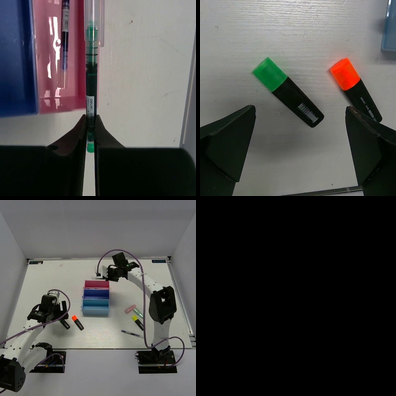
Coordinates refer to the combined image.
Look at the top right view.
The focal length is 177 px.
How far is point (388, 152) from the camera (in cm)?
7.0
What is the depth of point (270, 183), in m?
0.26
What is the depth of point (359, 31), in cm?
21.8
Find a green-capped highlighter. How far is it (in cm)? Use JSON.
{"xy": [286, 92], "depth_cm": 20.7}
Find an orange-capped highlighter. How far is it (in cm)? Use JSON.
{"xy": [355, 90], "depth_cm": 22.1}
